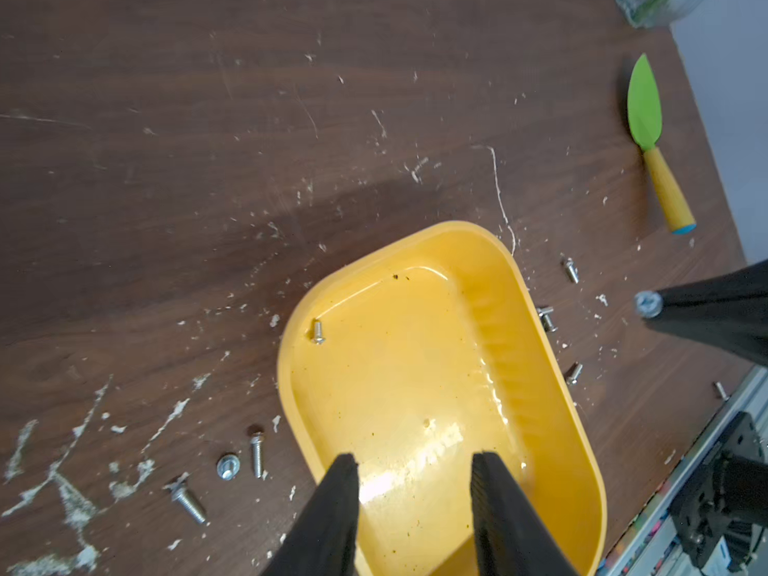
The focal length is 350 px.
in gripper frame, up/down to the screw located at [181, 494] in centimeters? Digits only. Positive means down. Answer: 9.8
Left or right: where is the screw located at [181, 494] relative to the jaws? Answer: left
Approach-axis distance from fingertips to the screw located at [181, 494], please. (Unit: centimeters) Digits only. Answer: 5.6
